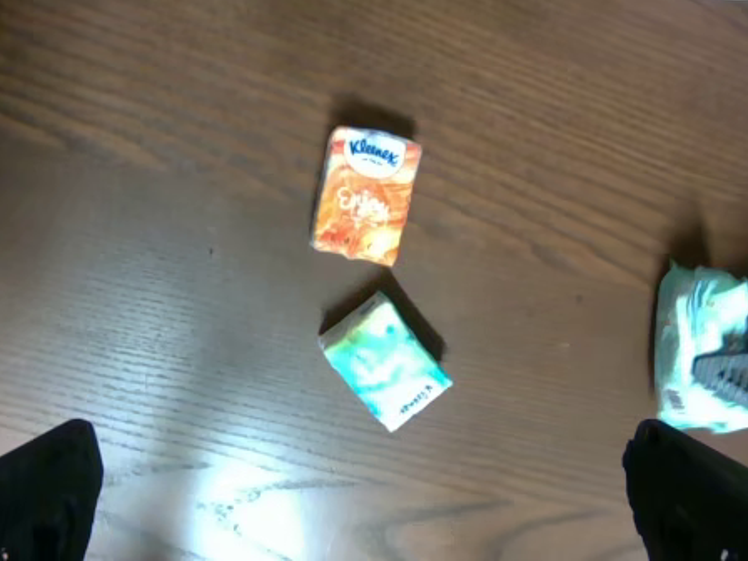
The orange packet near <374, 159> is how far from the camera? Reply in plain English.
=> The range from the camera to the orange packet near <374, 159> is 311 millimetres.
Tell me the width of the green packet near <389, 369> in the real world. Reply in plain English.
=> Width-wise, the green packet near <389, 369> comes in at 50 millimetres.
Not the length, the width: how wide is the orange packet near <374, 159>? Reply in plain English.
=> In reality, the orange packet near <374, 159> is 52 millimetres wide.
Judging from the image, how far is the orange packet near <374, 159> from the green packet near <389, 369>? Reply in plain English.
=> The segment joining the orange packet near <374, 159> and the green packet near <389, 369> has a length of 127 millimetres.
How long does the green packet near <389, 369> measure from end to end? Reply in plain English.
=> At its longest, the green packet near <389, 369> measures roughly 76 millimetres.
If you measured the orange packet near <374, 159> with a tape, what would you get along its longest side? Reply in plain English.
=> The true length of the orange packet near <374, 159>, not its pixel size, is 74 millimetres.
